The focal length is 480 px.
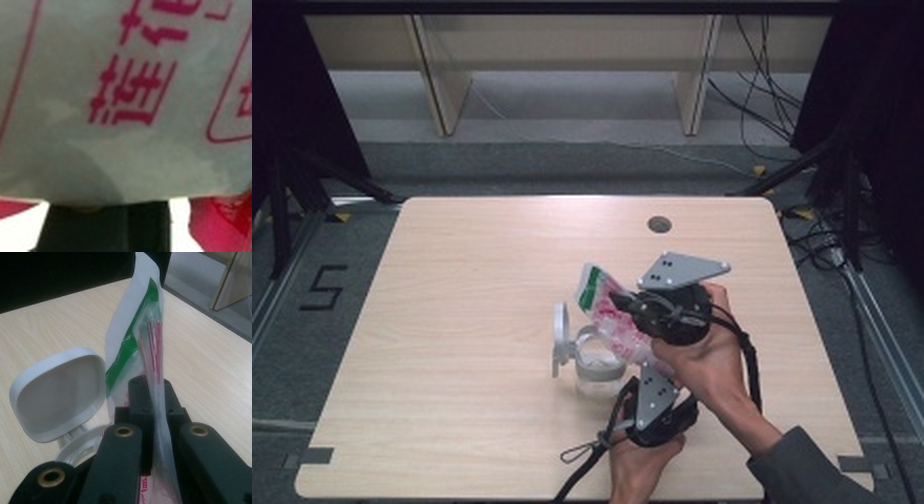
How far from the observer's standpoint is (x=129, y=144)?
2.50 inches

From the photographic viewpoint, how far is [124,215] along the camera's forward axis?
0.069 meters

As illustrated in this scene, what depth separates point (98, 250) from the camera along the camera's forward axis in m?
0.063

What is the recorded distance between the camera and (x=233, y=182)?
0.245 ft

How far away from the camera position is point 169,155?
2.63 inches
